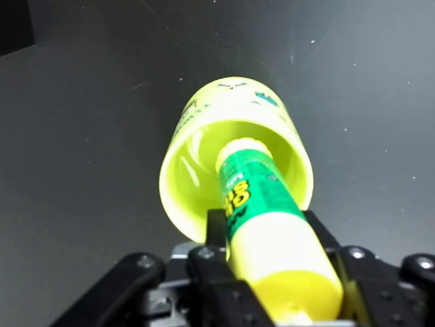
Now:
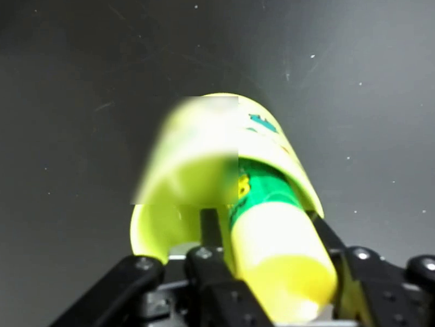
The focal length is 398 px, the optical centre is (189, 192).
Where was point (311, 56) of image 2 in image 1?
[312, 41]
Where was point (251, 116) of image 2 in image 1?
[259, 90]
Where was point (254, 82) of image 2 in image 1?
[263, 65]
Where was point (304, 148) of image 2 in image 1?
[307, 121]
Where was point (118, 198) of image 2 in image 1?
[148, 167]
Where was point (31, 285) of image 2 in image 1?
[72, 244]
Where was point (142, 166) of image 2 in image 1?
[168, 138]
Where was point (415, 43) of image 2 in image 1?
[401, 28]
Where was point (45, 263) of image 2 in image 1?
[85, 224]
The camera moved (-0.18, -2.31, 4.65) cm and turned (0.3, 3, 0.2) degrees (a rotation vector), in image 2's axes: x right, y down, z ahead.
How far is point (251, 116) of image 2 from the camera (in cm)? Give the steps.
Same point in image 1: (259, 90)
Lens distortion: small
Without the rotation = (259, 90) rotated by (-0.3, -3, -0.2) degrees = (237, 93)
Disparity in y = 93 - 116 = -23 px
Pixels from centre = 93 - 192 = -99 px
Depth = (focal length · move down - pixels from centre · move ahead) / disparity = (398 · (-2.31) - (-99) · 4.65) / (-23) = (-919.38 - (-460.35)) / (-23) = -459.03 / (-23) = 20.0 cm
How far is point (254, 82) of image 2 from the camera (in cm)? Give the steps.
Same point in image 1: (263, 65)
Lens distortion: small
Without the rotation = (263, 65) rotated by (-0.3, -3, -0.2) degrees = (241, 68)
Disparity in y = 68 - 82 = -14 px
Pixels from centre = 68 - 192 = -124 px
Depth = (focal length · move down - pixels from centre · move ahead) / disparity = (398 · (-2.31) - (-124) · 4.65) / (-14) = (-919.38 - (-576.6)) / (-14) = -342.78 / (-14) = 24.5 cm
